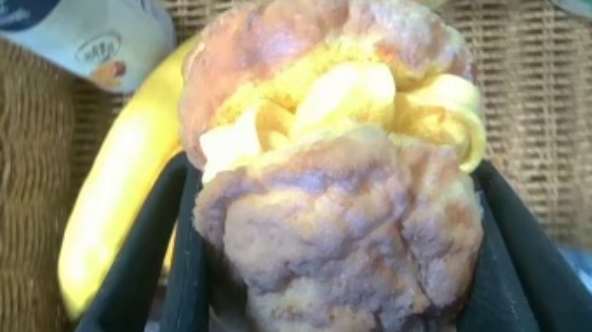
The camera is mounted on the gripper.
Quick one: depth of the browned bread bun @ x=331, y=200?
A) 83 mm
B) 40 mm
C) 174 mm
A

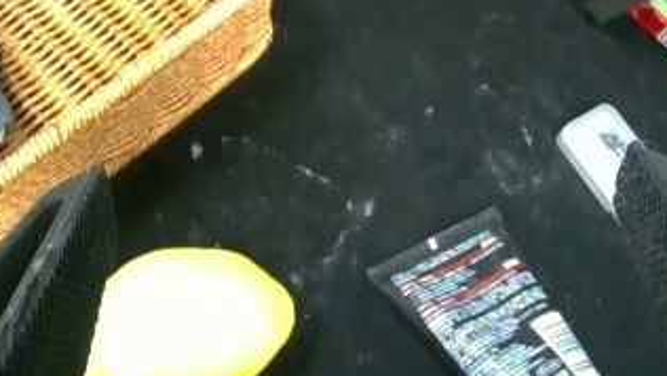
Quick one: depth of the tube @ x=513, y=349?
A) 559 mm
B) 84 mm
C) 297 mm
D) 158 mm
C

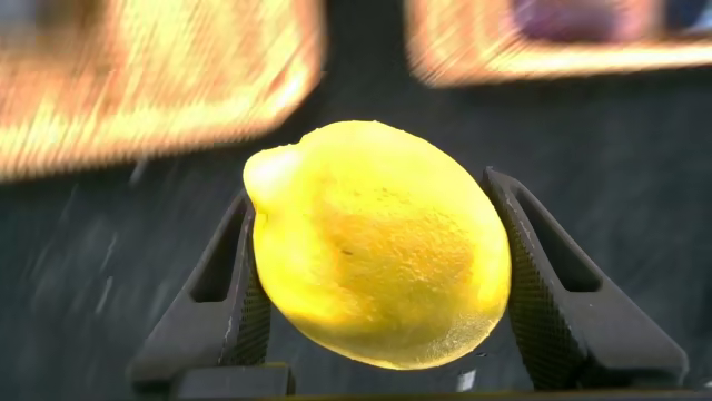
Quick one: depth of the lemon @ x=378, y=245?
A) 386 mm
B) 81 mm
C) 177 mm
B

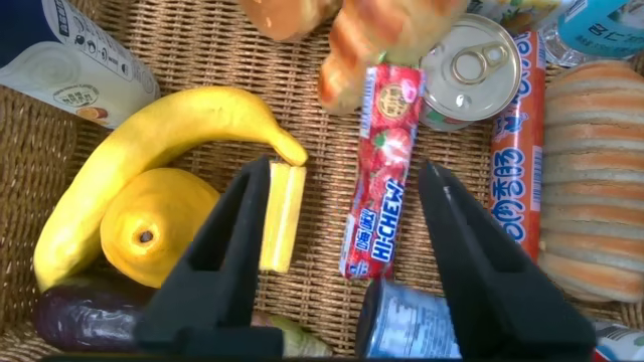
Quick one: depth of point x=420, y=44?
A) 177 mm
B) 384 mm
A

